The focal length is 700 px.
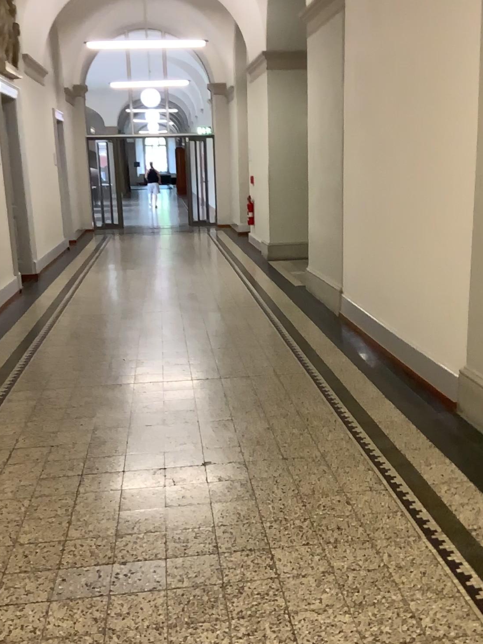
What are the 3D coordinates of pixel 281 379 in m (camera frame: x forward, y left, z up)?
(4.80, -0.28, -0.39)

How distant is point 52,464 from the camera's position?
138 inches

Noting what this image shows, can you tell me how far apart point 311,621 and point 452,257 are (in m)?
2.50

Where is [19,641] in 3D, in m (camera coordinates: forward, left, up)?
(2.23, 0.70, -1.01)

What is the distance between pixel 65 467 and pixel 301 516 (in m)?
1.25

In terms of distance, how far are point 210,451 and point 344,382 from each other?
55.5 inches

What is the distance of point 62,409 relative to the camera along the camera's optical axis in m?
4.31

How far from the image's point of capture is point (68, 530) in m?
2.88

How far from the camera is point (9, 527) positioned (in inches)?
115

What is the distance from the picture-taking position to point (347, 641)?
218 centimetres

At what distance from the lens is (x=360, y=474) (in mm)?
3323

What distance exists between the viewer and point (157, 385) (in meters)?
4.71

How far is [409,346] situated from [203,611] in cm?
297

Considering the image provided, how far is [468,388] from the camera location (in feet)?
13.0

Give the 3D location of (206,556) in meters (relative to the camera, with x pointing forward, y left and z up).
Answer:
(2.68, 0.13, -0.90)

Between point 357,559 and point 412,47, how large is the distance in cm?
336

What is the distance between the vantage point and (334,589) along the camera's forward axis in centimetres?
244
